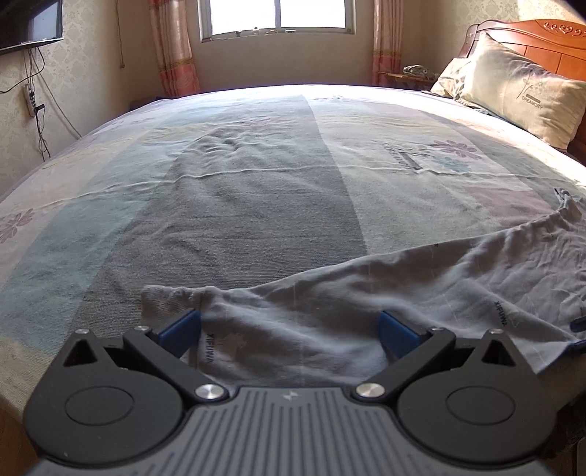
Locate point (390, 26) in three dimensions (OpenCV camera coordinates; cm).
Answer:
(89.6, -196.4, 170.4)

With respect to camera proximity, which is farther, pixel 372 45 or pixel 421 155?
pixel 372 45

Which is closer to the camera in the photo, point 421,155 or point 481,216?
point 481,216

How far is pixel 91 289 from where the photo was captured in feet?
0.619

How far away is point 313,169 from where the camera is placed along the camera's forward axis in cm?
33.0

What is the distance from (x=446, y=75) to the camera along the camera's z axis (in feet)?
4.156

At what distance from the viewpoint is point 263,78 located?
7.000 feet

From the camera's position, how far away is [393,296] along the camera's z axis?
17.0 centimetres

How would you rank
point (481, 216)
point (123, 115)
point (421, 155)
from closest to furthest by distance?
point (481, 216) → point (421, 155) → point (123, 115)

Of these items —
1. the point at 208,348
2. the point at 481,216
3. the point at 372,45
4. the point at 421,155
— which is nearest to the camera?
the point at 208,348

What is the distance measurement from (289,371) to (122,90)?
8.662 ft

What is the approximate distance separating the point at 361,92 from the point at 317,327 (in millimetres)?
1120

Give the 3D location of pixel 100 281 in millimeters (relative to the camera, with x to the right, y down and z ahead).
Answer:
(-165, 30, 196)

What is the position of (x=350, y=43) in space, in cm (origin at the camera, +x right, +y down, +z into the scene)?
(55.6, -187.3, 195.1)

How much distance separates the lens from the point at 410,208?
0.851ft

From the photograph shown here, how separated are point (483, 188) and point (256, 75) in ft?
7.877

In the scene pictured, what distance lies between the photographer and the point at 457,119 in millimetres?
643

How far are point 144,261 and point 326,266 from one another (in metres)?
0.154

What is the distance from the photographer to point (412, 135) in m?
0.481

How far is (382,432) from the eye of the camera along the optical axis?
45 millimetres

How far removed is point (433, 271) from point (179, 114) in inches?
32.07

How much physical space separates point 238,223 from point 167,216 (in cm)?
8.4

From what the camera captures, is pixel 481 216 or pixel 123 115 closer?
pixel 481 216
